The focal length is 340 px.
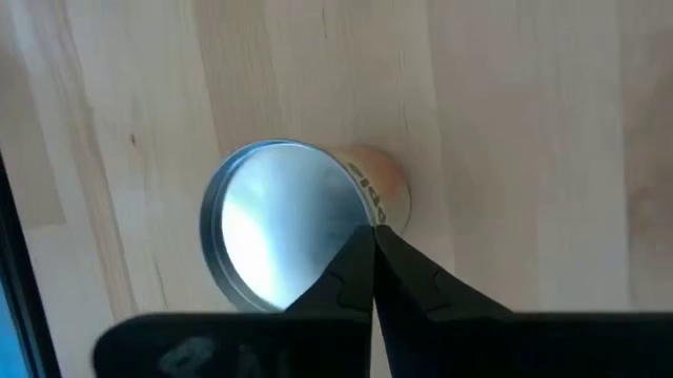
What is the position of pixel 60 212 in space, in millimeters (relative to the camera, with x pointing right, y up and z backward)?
(-214, -19, -263)

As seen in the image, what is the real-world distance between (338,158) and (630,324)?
91 mm

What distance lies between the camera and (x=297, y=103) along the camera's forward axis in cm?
21.3

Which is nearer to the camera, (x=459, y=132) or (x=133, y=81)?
(x=459, y=132)

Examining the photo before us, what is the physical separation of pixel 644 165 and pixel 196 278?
28.6cm

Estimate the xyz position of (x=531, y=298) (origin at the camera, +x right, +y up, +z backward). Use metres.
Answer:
(0.119, -0.067, -0.202)

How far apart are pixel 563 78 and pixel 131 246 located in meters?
0.303

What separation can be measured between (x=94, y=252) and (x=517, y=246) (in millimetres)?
302

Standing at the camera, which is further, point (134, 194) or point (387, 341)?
point (134, 194)

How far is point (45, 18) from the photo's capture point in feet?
0.790

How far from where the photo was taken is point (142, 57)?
23.0 cm

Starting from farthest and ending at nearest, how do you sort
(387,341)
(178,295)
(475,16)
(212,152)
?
(178,295), (212,152), (475,16), (387,341)

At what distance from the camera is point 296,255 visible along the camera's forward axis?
0.125 metres

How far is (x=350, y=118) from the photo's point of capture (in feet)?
0.683

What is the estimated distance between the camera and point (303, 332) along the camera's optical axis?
0.034 meters

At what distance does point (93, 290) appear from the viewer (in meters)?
0.267

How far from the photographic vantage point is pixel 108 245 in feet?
0.846

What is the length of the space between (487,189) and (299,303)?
170mm

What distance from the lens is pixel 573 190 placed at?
0.190m

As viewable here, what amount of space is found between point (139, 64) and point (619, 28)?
287mm

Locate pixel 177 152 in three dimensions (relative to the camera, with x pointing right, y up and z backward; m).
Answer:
(-0.108, 0.024, -0.235)

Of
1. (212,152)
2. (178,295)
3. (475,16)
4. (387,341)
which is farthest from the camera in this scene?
(178,295)

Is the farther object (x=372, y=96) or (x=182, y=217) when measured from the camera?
(x=182, y=217)
